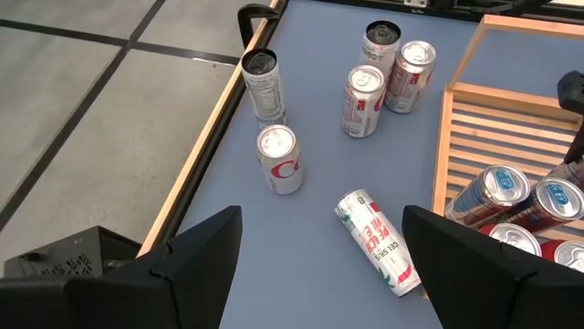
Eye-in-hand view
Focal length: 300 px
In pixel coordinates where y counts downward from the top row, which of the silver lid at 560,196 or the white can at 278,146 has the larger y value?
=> the silver lid
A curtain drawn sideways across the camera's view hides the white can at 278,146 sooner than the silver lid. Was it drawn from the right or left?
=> left
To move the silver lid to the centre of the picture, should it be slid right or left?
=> left
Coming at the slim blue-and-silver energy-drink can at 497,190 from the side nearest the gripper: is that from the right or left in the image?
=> left
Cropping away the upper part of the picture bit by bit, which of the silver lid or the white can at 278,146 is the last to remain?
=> the silver lid
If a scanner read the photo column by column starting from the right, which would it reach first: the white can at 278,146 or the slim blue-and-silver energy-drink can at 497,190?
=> the slim blue-and-silver energy-drink can
